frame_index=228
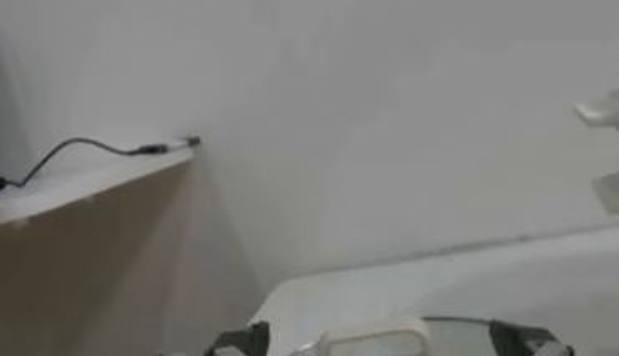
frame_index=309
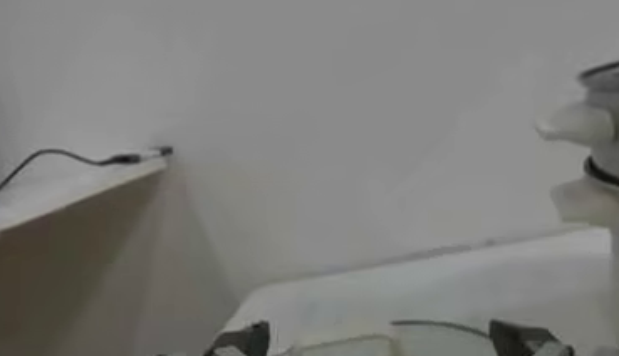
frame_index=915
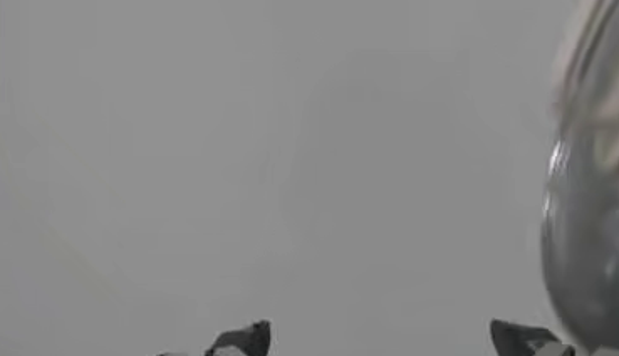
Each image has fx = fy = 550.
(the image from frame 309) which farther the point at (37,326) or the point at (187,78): the point at (37,326)
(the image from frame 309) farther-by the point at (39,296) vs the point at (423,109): 17 centimeters
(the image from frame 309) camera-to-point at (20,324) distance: 90 centimeters
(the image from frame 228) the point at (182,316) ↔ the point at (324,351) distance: 48 centimeters
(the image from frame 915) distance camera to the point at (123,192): 63 centimeters
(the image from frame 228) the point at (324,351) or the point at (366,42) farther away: the point at (366,42)
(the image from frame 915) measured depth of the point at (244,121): 60 centimeters
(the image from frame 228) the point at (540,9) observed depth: 65 centimeters
